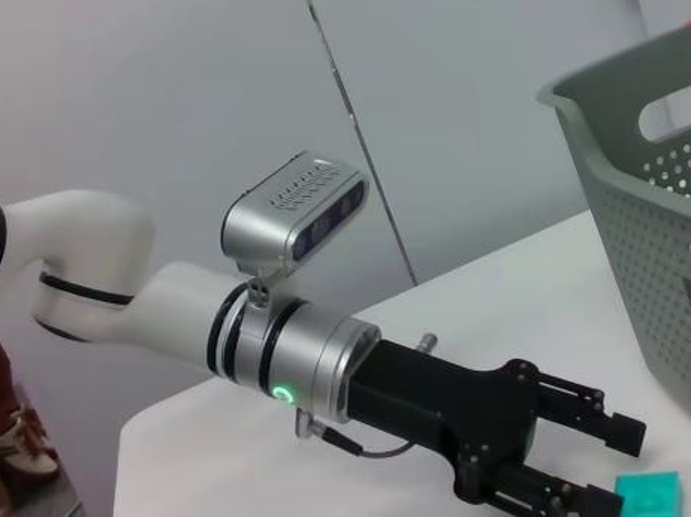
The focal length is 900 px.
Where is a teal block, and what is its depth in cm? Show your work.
Location: (660, 486)
Edges: (618, 494), (679, 494)
Size in the image = 679 − 618 = 61 px
Actual size ≈ 3.1 cm
Distance = focal length × actual size ÷ size in the image = 900 × 3.1 ÷ 61 = 45.7 cm
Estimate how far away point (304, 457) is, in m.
0.65
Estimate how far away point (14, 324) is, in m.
0.91
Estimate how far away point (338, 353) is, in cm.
50.9
